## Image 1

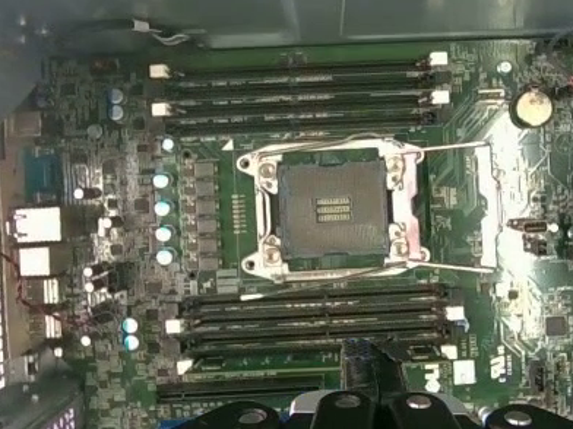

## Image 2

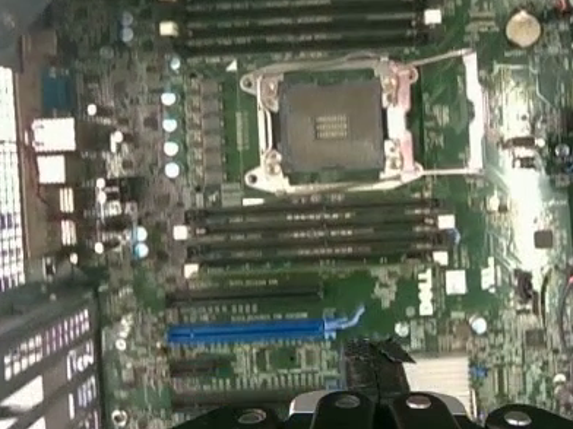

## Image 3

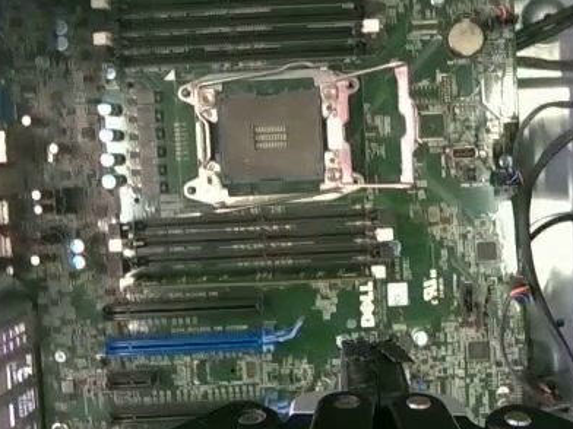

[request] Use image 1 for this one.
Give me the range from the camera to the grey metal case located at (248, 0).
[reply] approx. 24.0 centimeters
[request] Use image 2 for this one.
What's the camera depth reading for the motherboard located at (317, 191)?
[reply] approx. 33.3 centimeters
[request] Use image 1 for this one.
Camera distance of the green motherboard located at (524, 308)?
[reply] approx. 31.2 centimeters
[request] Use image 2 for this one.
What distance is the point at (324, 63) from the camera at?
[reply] approx. 32.7 centimeters
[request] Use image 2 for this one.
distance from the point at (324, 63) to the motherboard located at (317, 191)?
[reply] approx. 7.4 centimeters
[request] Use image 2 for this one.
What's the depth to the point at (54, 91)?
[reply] approx. 33.9 centimeters
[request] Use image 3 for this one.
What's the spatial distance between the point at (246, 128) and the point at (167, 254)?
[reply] approx. 8.4 centimeters
